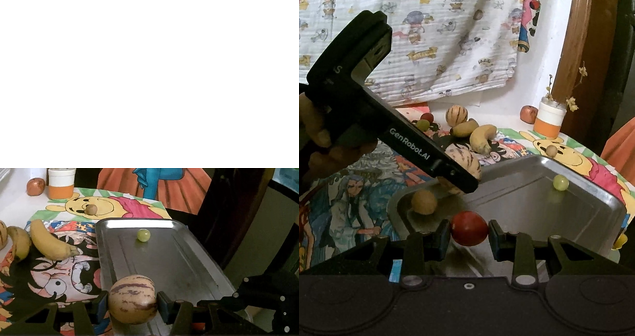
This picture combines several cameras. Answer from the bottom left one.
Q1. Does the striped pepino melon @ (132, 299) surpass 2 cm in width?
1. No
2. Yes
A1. 2. Yes

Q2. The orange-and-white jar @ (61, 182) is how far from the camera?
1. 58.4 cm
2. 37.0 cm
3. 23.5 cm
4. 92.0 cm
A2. 2. 37.0 cm

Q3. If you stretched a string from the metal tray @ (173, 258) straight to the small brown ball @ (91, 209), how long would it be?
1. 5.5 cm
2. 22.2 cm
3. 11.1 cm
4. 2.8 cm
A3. 2. 22.2 cm

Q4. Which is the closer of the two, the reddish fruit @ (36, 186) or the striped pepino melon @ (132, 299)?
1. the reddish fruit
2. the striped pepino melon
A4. 2. the striped pepino melon

